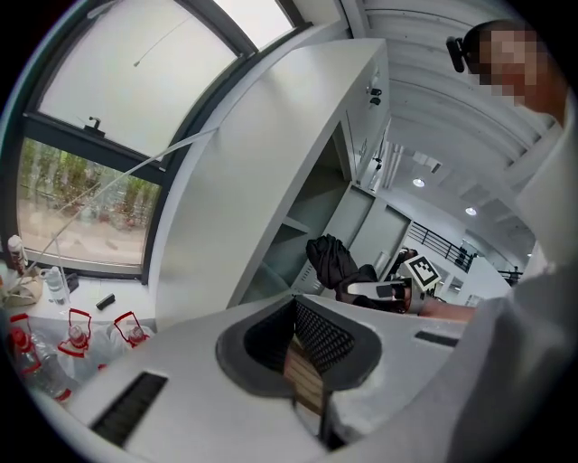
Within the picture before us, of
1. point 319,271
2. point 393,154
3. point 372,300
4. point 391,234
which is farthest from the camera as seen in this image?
point 393,154

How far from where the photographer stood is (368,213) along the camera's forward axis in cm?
40.6

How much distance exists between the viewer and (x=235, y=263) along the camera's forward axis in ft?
0.708

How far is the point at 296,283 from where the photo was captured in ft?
1.498

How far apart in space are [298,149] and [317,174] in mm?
327

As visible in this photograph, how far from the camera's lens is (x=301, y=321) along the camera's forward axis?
9.3 centimetres

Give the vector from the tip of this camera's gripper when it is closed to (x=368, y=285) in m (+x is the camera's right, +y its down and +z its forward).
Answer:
(0.118, 0.038, 0.084)

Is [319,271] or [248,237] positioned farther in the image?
[319,271]

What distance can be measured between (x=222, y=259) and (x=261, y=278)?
21.3 centimetres

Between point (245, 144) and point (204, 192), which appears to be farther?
point (204, 192)

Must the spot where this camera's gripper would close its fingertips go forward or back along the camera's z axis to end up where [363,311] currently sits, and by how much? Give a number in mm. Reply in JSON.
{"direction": "back", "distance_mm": 38}

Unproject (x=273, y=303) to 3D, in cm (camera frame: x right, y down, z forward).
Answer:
(-1.3, 5.4, 9.1)

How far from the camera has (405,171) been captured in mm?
4751

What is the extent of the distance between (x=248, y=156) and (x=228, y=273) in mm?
231

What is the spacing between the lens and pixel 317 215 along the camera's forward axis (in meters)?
0.476

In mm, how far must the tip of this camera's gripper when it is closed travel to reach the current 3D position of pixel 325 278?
152

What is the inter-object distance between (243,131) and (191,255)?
0.343 meters

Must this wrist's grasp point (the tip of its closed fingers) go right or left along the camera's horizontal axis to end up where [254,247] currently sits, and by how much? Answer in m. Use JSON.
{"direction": "left", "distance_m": 0.064}

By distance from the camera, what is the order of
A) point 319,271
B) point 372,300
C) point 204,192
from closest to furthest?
point 372,300
point 319,271
point 204,192

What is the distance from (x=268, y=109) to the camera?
265 millimetres

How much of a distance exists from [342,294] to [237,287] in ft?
0.593

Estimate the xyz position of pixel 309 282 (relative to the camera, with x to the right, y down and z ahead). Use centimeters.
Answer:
(6.3, 18.5, 44.9)

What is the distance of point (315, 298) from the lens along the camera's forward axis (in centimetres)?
9.7

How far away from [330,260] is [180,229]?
44.8 cm

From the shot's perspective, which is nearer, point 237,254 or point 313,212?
point 237,254

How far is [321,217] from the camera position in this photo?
469 millimetres

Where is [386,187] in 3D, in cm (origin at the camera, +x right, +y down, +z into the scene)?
(451.2, -196.2, 556.7)
